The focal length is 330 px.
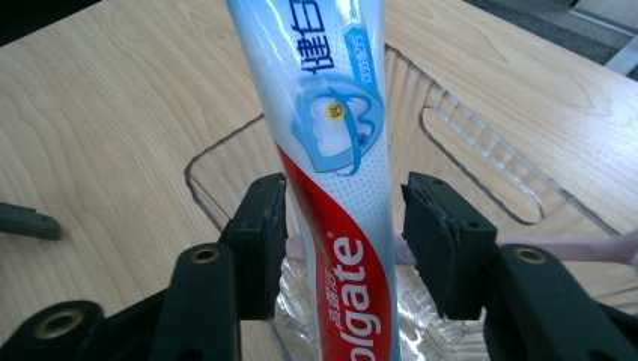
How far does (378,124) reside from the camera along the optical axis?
8.3 cm

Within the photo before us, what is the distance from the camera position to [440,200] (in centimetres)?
8.3

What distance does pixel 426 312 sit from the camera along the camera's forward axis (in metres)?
0.180

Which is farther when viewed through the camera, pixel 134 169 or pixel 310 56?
pixel 134 169

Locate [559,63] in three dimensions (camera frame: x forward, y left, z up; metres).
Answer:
(0.266, -0.198, 0.095)

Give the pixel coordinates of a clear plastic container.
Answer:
(468, 151)

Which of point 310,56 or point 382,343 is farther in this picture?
point 382,343

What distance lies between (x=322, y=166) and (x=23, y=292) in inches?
9.17

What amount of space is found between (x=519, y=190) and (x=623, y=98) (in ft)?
0.396

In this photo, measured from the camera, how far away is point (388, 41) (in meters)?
0.298

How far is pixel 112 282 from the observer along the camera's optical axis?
0.206 m

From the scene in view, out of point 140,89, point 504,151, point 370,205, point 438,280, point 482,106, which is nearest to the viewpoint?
point 438,280

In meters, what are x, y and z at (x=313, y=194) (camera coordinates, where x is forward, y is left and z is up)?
(0.095, 0.001, -0.004)

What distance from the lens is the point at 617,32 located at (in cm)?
111.7

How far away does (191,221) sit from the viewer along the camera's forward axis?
8.76 inches

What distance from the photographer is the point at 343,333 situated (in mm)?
118

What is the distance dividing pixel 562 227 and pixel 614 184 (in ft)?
0.170

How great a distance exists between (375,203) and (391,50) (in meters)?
0.229
